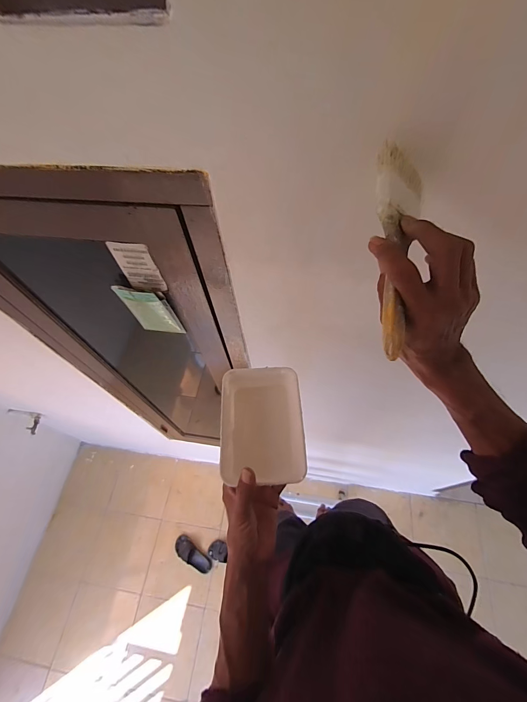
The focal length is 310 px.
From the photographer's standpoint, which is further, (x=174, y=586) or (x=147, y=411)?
(x=174, y=586)

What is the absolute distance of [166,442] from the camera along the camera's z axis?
8.071 ft

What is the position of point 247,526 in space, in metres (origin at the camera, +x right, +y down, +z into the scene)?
(-0.020, 0.216, 0.383)

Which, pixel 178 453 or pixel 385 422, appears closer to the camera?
pixel 385 422

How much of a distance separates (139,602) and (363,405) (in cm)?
193.7

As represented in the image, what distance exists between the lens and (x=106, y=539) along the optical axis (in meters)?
2.147

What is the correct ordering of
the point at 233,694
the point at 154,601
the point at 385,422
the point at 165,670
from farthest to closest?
the point at 154,601, the point at 165,670, the point at 385,422, the point at 233,694

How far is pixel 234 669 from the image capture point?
1.149 feet

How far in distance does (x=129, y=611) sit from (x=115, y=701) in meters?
0.414

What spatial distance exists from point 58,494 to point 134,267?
2.417m

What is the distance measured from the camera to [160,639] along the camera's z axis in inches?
71.98

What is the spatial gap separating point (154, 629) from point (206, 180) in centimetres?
245.4

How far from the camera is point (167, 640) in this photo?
180.4cm

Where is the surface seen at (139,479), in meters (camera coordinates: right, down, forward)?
(-0.899, 0.931, 2.258)

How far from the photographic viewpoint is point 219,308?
60.2 centimetres

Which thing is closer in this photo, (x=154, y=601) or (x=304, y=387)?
(x=304, y=387)

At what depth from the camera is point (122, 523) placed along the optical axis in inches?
85.82

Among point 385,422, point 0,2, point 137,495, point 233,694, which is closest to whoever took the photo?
point 0,2

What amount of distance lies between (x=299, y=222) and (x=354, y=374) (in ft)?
2.198

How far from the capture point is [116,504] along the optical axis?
220.7 centimetres

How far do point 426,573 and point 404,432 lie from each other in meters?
0.728

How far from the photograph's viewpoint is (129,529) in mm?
2182

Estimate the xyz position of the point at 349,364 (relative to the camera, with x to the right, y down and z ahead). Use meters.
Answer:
(0.325, 0.052, 1.171)
